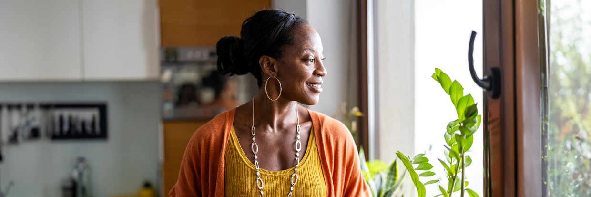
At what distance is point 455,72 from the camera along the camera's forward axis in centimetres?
159

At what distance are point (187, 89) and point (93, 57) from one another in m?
0.49

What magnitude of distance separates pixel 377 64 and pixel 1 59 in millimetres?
1820

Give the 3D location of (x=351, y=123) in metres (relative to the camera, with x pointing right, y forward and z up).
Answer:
(0.20, 2.07, -0.09)

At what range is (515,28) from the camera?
1296 millimetres

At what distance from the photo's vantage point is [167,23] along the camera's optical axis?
2.78 meters

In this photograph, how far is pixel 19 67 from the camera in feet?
9.01

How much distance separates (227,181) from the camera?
1205 millimetres

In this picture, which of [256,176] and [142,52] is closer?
[256,176]

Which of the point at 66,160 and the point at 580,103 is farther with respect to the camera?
the point at 66,160

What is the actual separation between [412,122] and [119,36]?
1.61 m

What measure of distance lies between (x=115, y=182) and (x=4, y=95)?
77 cm

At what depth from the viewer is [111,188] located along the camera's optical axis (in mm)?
3222

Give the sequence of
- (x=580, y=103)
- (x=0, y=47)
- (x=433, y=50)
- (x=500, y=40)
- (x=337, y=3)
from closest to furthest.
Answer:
(x=580, y=103) < (x=500, y=40) < (x=433, y=50) < (x=337, y=3) < (x=0, y=47)

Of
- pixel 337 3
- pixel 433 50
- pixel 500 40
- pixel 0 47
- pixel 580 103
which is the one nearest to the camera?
pixel 580 103

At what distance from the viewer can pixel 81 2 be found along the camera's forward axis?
109 inches

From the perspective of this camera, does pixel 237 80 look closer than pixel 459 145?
No

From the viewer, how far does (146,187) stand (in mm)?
3205

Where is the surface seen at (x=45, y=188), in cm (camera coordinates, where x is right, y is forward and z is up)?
(-140, 316, -50)

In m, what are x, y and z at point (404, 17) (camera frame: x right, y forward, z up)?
(0.35, 1.88, 0.26)

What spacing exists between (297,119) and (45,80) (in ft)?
6.54

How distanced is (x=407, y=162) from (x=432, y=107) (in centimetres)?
52

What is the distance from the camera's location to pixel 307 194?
47.2 inches
